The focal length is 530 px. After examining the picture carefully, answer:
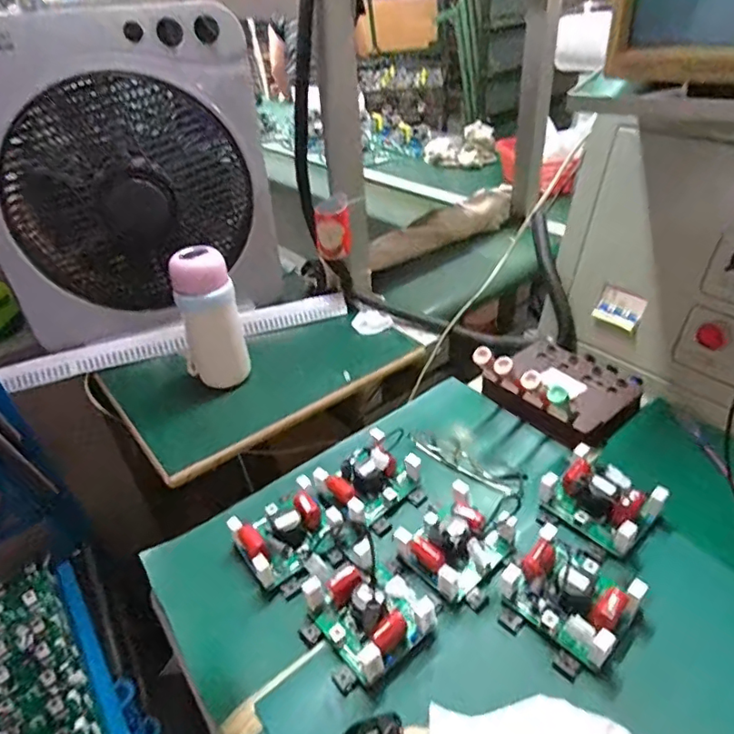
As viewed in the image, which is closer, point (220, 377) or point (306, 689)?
point (306, 689)

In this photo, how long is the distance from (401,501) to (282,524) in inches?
4.63

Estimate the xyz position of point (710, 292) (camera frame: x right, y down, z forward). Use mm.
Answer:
(354, -77, 550)

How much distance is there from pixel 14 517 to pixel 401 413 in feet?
2.107

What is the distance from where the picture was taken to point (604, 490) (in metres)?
0.474

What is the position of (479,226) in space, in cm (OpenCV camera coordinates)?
(22.8, -28.5, 108.6)

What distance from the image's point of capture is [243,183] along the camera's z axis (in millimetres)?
784

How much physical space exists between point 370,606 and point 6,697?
584mm

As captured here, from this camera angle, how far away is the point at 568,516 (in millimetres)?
479

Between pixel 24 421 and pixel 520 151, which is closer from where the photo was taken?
pixel 24 421

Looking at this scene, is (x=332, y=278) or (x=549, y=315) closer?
(x=549, y=315)

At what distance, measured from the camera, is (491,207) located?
3.596 feet

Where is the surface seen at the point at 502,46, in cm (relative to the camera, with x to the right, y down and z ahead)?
(40.4, -95.2, 158.7)

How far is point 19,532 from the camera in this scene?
2.752 feet

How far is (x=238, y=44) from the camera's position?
2.247 feet

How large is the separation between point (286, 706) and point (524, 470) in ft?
0.992

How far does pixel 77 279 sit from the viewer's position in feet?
2.577

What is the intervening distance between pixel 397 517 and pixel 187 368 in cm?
40.3

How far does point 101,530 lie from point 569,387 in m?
0.794

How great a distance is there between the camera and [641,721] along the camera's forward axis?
13.94 inches

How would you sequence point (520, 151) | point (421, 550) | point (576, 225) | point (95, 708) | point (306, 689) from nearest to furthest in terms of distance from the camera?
1. point (306, 689)
2. point (421, 550)
3. point (576, 225)
4. point (95, 708)
5. point (520, 151)

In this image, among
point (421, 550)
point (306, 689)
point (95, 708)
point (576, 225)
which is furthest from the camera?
point (95, 708)

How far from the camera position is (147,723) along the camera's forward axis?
809 mm
